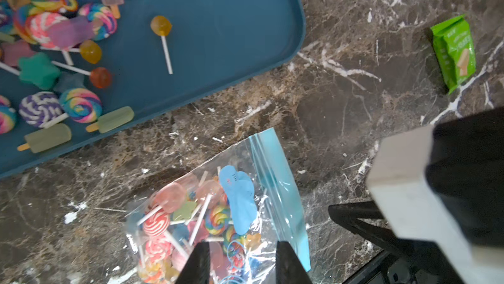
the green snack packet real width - 43 mm
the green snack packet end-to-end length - 74 mm
